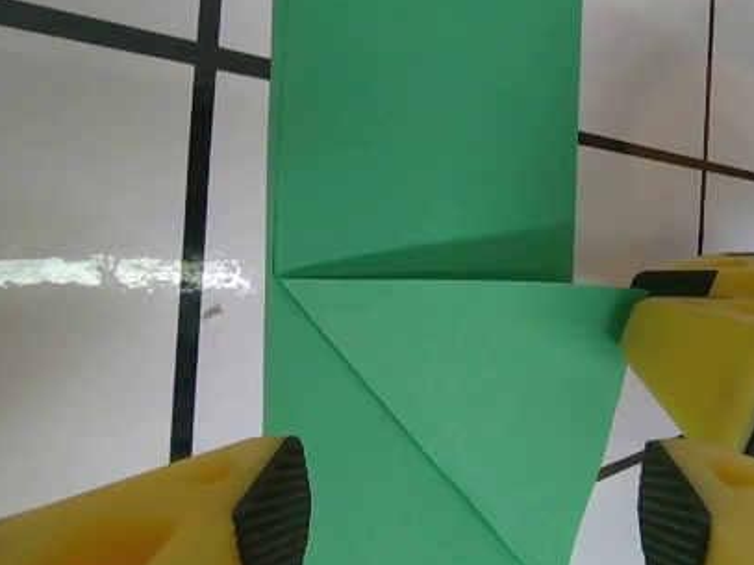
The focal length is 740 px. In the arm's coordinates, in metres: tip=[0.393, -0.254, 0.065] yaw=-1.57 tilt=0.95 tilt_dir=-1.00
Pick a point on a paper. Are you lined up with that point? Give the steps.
Paper: at (443, 375)
Spot straight below the gripper: (236, 396)
Offset right in the picture: about 0.051 m
Offset up in the picture: about -0.005 m, after correcting for the viewing angle (in raw pixels, the point is above the landing spot)
Picture right, in the arm's axes = (cos(yaw), sin(yaw)) = (cos(-1.57), sin(-1.57)) = (0.001, -1.000)
Picture up, in the arm's axes = (-sin(yaw), cos(yaw)) = (1.000, 0.001)
Move = offset right * picture right + offset up * picture up = 0.051 * (0.001, -1.000) + (-0.005) * (1.000, 0.001) = (-0.005, -0.051) m
New position = tip + move = (0.393, -0.254) + (-0.005, -0.051) = (0.388, -0.305) m
Distance to move = sqrt((-0.005)^2 + (-0.051)^2) = 0.051 m
Lined up (within 0.02 m)? 0.051 >= 0.02, so no
